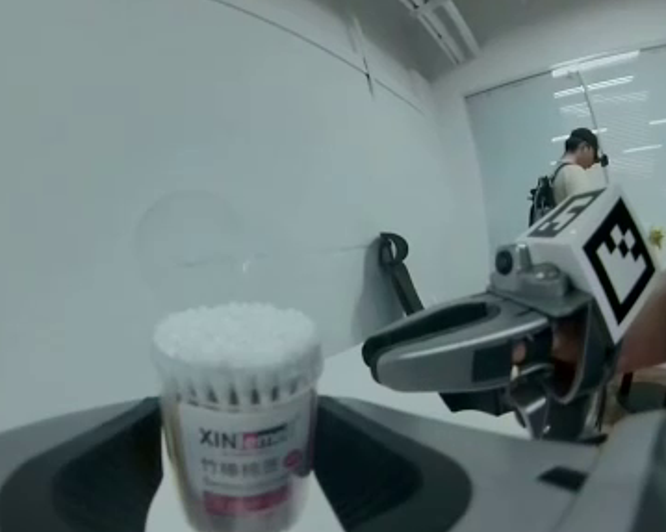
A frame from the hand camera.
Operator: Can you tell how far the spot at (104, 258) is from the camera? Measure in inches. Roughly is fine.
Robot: 21 inches.
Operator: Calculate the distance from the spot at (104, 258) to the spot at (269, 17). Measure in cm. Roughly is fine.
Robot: 128 centimetres.
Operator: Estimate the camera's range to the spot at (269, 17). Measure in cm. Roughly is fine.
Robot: 103 centimetres.
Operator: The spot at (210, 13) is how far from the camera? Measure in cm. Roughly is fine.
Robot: 79 centimetres.
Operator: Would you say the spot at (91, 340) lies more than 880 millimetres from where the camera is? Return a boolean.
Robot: False
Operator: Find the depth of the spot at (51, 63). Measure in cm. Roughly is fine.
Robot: 39 centimetres.
